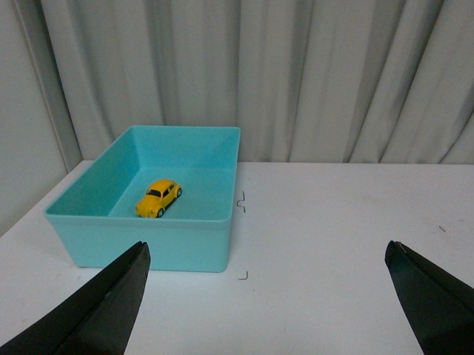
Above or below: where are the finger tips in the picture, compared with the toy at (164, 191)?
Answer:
below
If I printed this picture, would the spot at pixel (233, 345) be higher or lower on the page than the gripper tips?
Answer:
lower
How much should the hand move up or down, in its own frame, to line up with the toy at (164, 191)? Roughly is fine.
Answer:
0.20 m down
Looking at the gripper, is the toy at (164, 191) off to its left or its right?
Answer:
left
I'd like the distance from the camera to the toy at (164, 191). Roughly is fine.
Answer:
about 0.51 m
